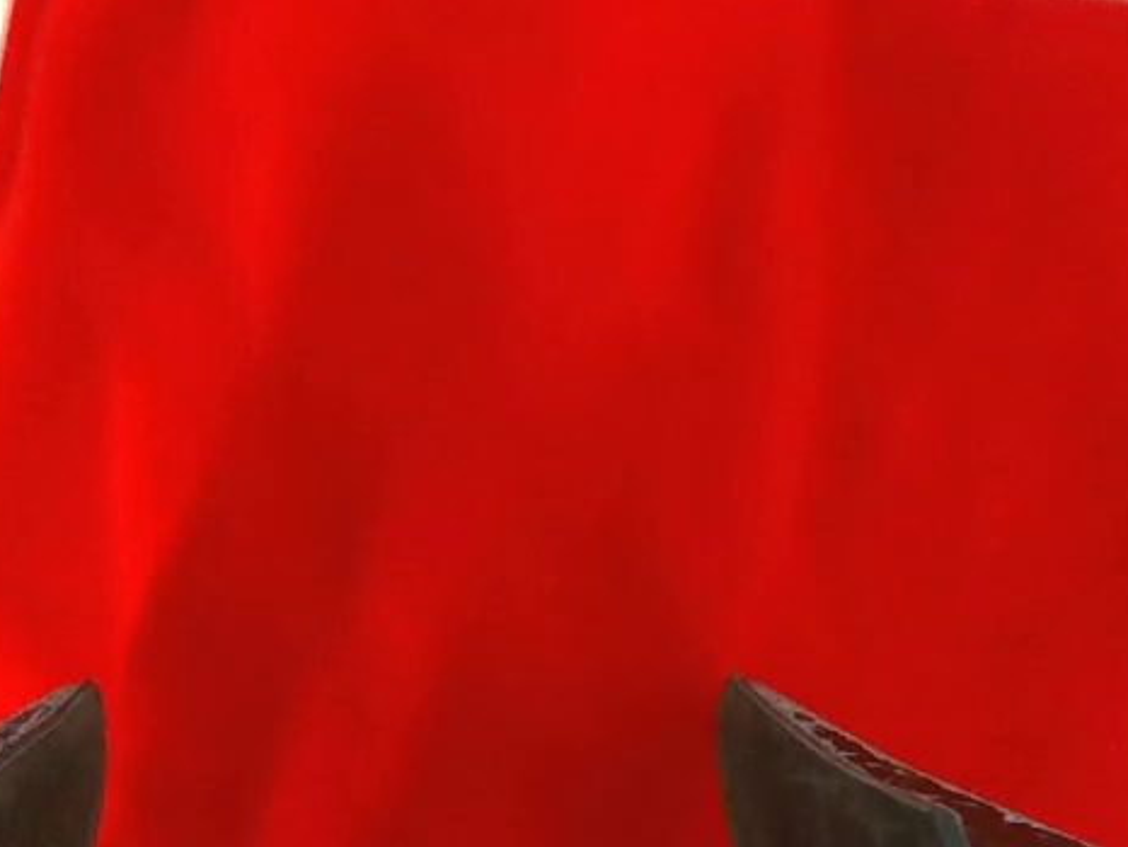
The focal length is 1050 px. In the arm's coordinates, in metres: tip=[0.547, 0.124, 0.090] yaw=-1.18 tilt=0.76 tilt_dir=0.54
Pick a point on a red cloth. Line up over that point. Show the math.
Red cloth: pixel (599, 347)
Going straight down, the gripper lands at: (431, 676)
Gap right in the picture ≈ 0.026 m
Gap up in the picture ≈ 0.052 m
Picture right, in the arm's axes = (cos(yaw), sin(yaw)) = (cos(-1.18), sin(-1.18)) = (0.381, -0.925)
Picture up, in the arm's axes = (-sin(yaw), cos(yaw)) = (0.925, 0.381)
Move = gap right × picture right + gap up × picture up = 0.026 × (0.381, -0.925) + 0.052 × (0.925, 0.381) = (0.058, -0.004) m
New position = tip + move = (0.547, 0.124) + (0.058, -0.004) = (0.605, 0.120) m
Distance to move = √(0.058² + (-0.004)²) = 0.058 m
Lined up to begin with (within 0.02 m)? 0.058 ≥ 0.02, so no
